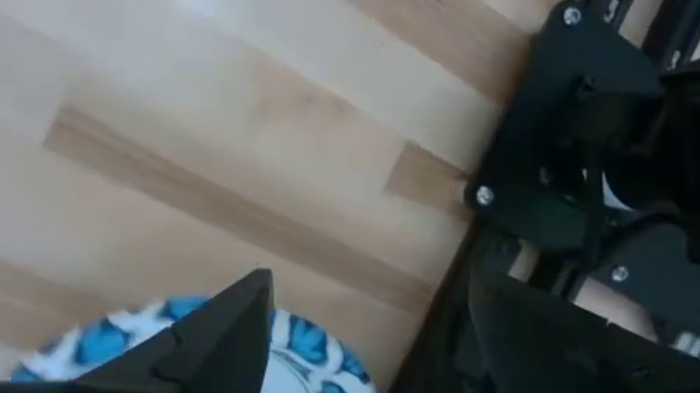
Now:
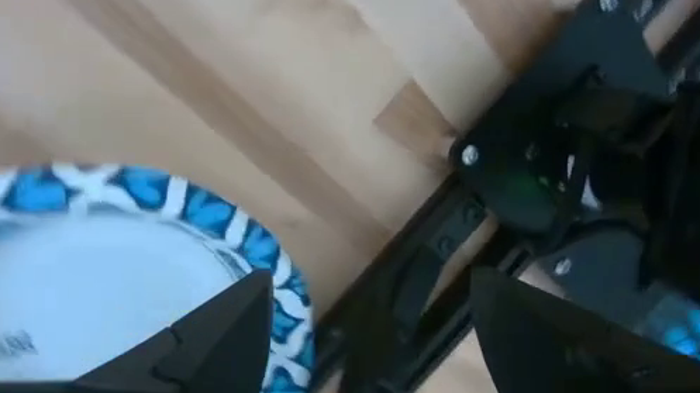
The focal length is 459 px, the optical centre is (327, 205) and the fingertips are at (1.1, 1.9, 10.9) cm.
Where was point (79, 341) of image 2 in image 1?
out of view
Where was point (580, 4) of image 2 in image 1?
[547, 25]
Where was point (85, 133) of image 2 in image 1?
[129, 277]
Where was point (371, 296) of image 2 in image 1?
[430, 355]
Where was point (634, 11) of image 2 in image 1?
[603, 15]
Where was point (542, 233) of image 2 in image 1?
[580, 247]
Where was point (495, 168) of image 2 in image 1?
[513, 200]
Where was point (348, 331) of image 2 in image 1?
out of view
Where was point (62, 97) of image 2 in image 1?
[105, 251]
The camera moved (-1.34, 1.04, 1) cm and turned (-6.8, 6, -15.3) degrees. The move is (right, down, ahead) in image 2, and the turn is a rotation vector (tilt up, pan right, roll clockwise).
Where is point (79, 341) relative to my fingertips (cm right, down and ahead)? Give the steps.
In image 1: out of view, so can't triangulate
Depth ≈ 21.0 cm
Right of the camera = (x - centre x) · depth / focal length = (79 - 327) · 21.0 / 459 = -11.3 cm
Down from the camera = (y - centre y) · depth / focal length = (341 - 205) · 21.0 / 459 = 6.2 cm
Offset = (right, down, depth) - fingertips = (-11.3, 6.2, 21.0) - (1.1, 1.9, 10.9) = (-12.4, 4.3, 10.1) cm
Between the fingers? no
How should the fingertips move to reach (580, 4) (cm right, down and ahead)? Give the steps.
In image 1: (547, 25)
Lens distortion: small
Corrected for the turn = (547, 25) rotated by (6.8, -6, 15.3) degrees = (545, 30)
Parallax in x = 545 - 580 = -35 px
Pixels from centre = 545 - 327 = 218 px
Depth = (focal length · move right - pixels from centre · move ahead) / parallax = (459 · (-1.34) - 218 · 1) / (-35) = (-615.06 - 218) / (-35) = -833.06 / (-35) = 23.8 cm
Right of the camera ≈ 13.3 cm
Down from the camera ≈ -10.5 cm
Offset = (right, down, depth) - fingertips = (13.3, -10.5, 23.8) - (1.1, 1.9, 10.9) = (12.2, -12.4, 12.9) cm
Between the fingers? no
